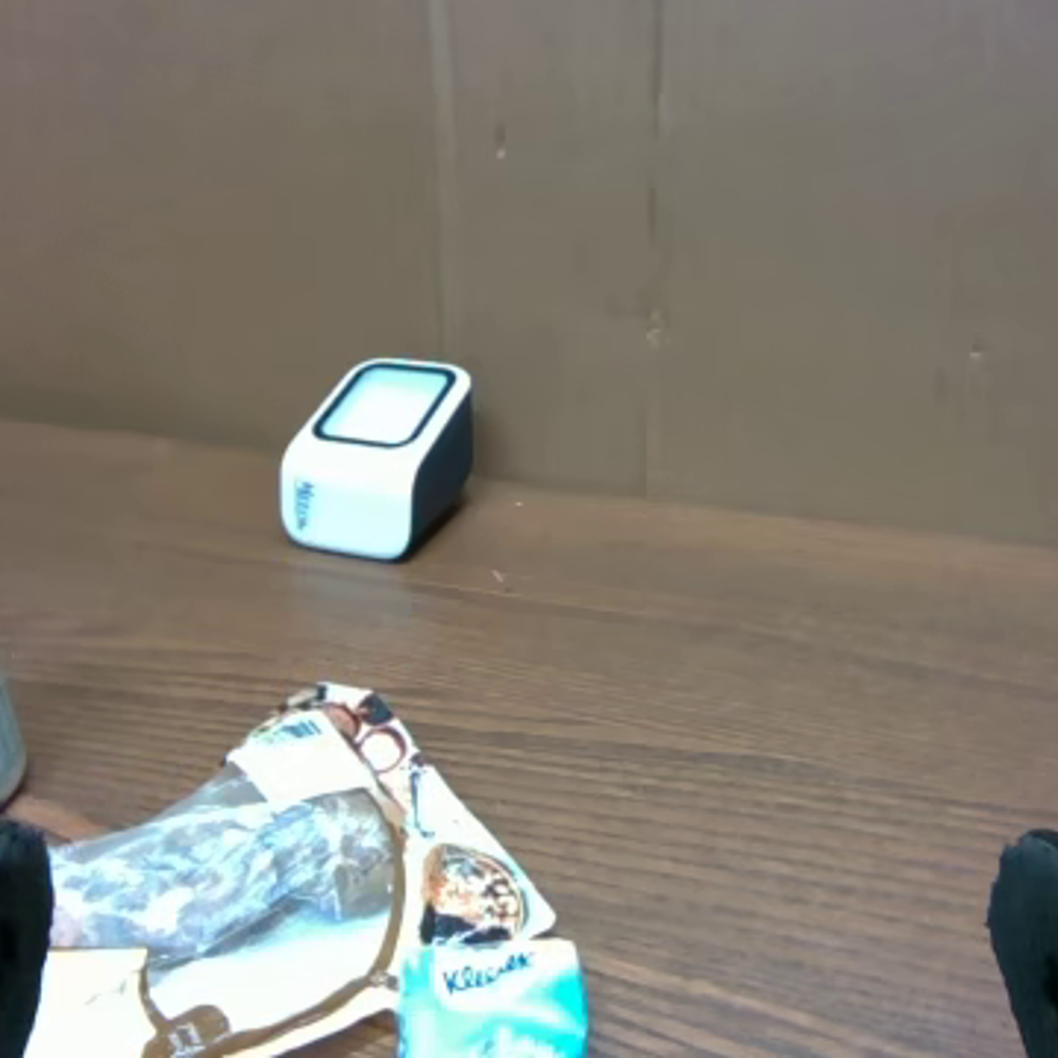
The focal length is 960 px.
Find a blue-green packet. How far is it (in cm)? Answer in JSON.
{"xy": [489, 994], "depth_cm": 26.3}
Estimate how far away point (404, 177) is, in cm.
63.1
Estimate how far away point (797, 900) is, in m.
0.332
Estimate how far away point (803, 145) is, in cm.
54.0
